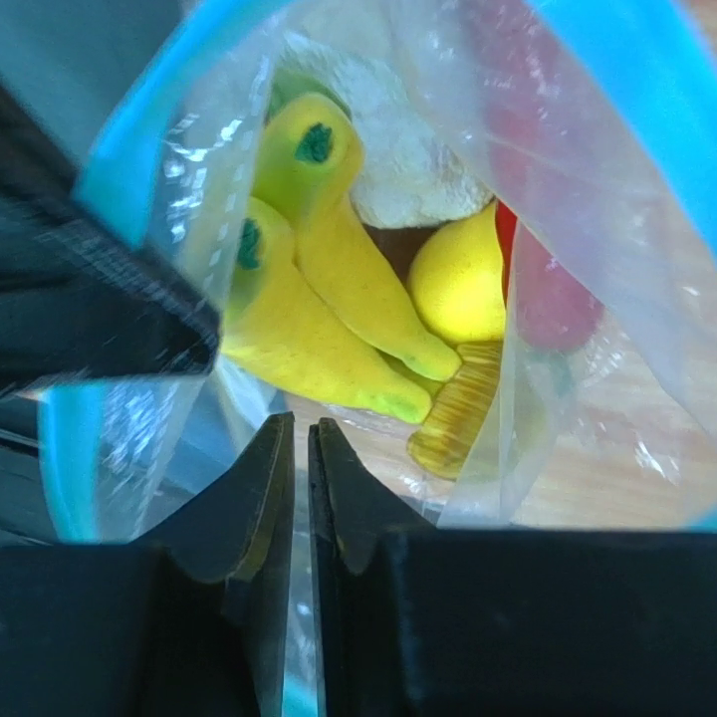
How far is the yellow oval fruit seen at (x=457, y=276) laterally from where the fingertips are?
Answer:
5.8 cm to the right
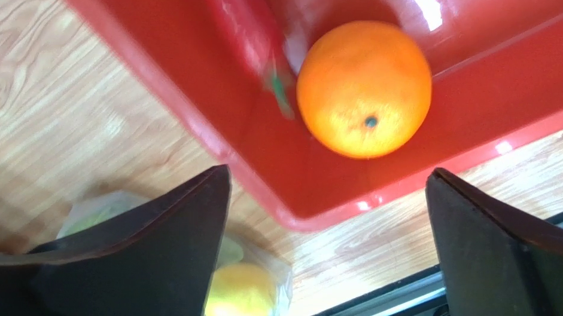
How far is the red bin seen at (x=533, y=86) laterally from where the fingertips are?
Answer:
11.6 cm to the right
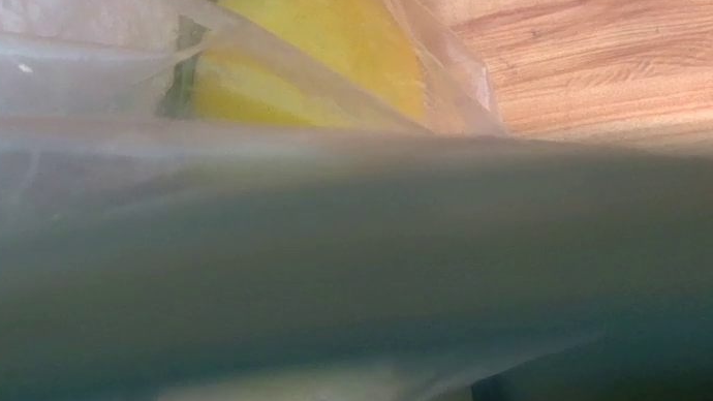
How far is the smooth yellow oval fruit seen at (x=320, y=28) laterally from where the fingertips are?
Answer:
1.1 cm to the right
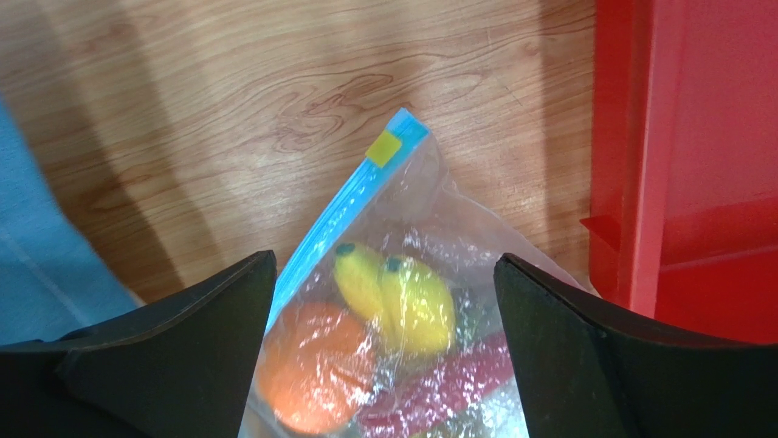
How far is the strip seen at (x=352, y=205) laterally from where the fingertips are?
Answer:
1.4 cm to the left
